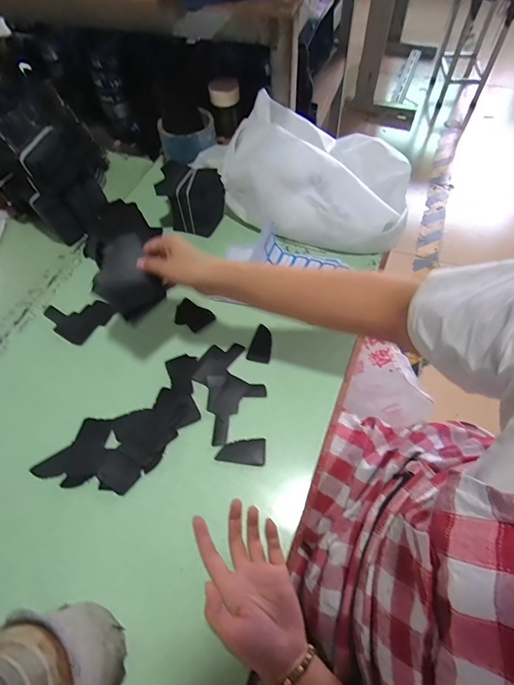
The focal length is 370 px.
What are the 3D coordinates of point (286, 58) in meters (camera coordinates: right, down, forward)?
(0.047, -0.448, 0.586)

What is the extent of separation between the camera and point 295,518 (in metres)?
0.453

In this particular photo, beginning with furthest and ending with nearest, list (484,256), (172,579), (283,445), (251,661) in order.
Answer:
(484,256) → (283,445) → (172,579) → (251,661)

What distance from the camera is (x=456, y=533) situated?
22.8 centimetres

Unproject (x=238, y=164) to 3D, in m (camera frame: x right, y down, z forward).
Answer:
(-0.031, -0.310, 0.644)

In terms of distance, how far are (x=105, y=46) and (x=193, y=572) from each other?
92.1cm

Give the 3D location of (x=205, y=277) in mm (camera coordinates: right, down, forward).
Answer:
(-59, -74, 423)

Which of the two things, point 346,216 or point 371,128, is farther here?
point 371,128

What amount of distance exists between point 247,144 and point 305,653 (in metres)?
0.728

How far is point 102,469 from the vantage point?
0.484 m

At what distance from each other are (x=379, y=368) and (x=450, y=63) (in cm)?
205.4

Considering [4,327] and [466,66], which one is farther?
[466,66]

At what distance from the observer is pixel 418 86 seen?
2.196 meters

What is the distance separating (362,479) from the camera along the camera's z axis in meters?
0.488

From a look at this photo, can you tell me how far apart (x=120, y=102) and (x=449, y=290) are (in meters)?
0.790

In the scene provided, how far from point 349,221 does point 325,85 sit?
705 millimetres

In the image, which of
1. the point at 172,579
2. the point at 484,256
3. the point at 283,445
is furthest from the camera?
the point at 484,256

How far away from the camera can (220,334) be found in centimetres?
58.5

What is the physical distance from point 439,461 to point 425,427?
0.086m

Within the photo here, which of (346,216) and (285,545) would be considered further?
(346,216)

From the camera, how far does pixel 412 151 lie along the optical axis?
2.319 m

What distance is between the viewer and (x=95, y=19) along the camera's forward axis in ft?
2.099

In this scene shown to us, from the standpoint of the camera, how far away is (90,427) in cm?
51.4
